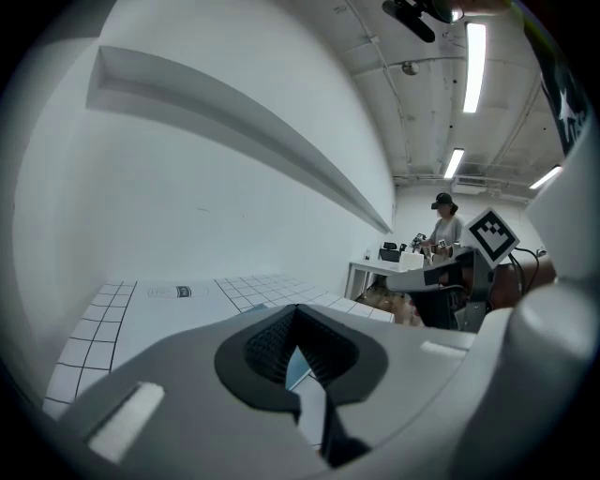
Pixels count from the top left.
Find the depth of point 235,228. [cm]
About 58.8 cm
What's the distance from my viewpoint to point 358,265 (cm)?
About 157.8 cm
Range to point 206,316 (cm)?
About 29.3 cm
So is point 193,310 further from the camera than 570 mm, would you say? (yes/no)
No
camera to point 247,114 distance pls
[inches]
About 18.4 in
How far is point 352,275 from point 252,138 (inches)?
About 65.2 in
